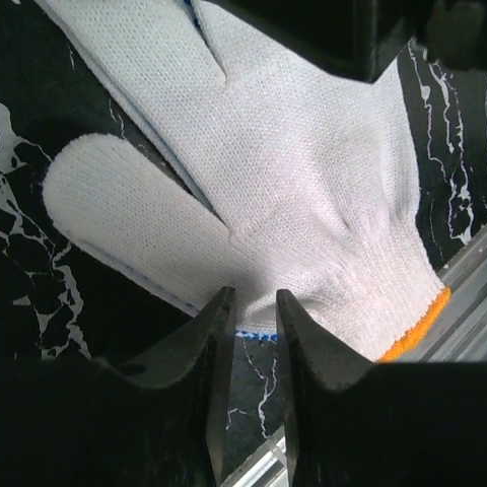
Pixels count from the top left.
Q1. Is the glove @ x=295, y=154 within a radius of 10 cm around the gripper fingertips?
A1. yes

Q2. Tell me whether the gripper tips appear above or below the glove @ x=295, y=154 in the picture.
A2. below

